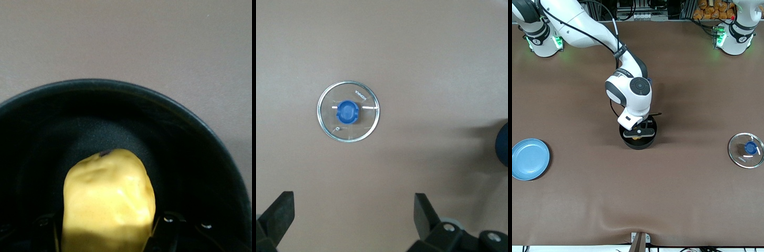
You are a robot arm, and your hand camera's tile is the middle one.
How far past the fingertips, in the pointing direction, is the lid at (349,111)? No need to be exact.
36 centimetres along the approach axis.

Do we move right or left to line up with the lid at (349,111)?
Left for the lid at (349,111).

